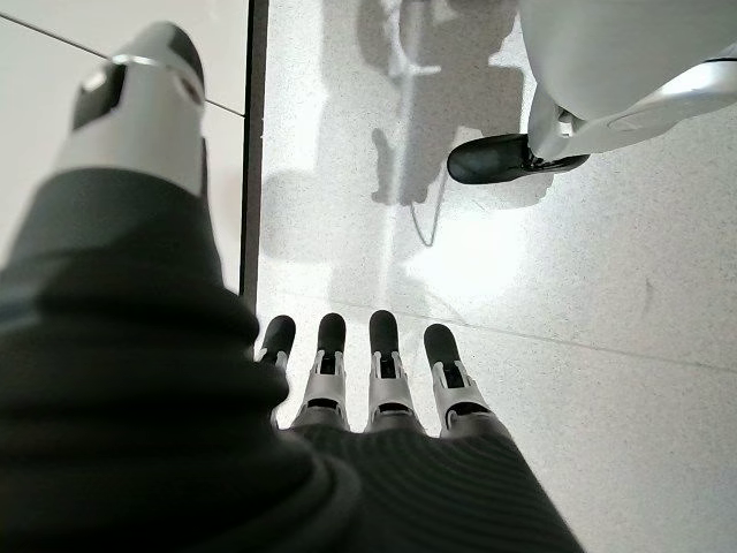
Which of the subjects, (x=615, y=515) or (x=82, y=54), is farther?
(x=615, y=515)

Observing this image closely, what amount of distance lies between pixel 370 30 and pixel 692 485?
84.0cm

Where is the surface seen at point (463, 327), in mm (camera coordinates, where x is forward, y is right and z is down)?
(589, 192, 115)

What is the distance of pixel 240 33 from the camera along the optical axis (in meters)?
0.532

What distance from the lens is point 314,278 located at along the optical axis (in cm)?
64.1

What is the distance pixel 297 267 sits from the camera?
0.646 m

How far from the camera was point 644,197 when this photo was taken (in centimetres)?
51.2

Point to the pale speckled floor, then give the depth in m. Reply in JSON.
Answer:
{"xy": [622, 346], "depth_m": 0.545}

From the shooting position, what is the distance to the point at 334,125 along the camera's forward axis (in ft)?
1.969

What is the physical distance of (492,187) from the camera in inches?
21.80

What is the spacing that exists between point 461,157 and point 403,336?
0.985 ft

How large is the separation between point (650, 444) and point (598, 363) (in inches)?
5.60

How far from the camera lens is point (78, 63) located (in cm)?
32.6

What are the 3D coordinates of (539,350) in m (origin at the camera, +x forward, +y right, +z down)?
(0.568, 0.300, 0.145)

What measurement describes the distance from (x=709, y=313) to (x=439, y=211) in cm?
39.0

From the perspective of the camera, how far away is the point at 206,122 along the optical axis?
49.0cm
